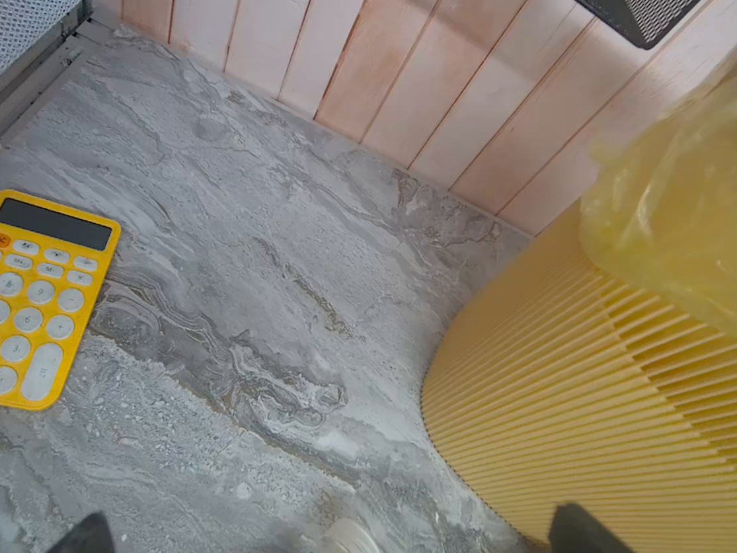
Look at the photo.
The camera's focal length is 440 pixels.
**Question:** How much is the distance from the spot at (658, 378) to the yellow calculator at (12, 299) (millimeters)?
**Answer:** Around 386 millimeters.

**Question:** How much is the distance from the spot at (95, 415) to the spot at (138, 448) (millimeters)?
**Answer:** Around 35 millimeters.

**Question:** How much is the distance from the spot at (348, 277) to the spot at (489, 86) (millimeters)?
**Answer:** Around 259 millimeters.

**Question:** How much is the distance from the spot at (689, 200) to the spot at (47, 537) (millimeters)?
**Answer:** Around 369 millimeters.

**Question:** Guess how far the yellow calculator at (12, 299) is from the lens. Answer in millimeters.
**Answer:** Around 278 millimeters.

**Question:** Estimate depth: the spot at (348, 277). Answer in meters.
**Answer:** Around 0.43 meters.

